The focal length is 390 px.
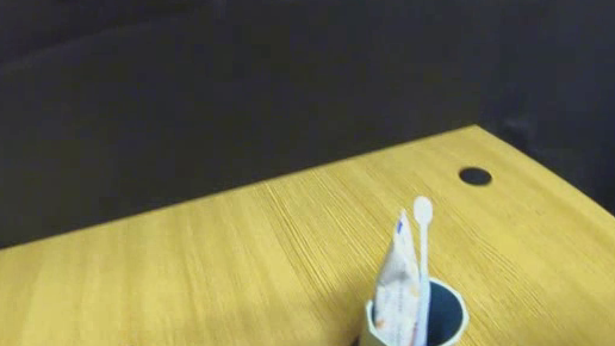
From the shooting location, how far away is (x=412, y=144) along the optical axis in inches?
23.53

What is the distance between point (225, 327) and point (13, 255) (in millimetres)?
360

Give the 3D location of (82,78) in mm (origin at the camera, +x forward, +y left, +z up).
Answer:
(362, 246, 127)

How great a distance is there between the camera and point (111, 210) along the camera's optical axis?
471mm

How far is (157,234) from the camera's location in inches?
18.07

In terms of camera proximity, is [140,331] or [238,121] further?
[238,121]

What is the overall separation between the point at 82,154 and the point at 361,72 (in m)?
0.377

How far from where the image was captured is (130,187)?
463 millimetres

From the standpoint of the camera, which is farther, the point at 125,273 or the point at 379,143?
the point at 379,143

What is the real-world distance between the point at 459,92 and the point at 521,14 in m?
0.209

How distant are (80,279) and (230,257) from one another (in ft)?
0.628

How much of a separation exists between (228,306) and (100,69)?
12.83 inches

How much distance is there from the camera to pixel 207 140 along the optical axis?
1.530 ft

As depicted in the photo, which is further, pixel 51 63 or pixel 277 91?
pixel 277 91

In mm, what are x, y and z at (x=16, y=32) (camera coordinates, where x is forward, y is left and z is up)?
(300, 306, 185)

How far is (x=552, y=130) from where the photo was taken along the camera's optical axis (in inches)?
28.10

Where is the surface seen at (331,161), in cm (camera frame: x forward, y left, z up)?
(55.5, -3.6, 1.9)

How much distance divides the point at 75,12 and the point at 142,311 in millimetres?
376

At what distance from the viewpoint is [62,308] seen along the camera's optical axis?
0.344 meters

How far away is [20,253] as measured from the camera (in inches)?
16.79

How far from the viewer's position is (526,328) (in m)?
0.305
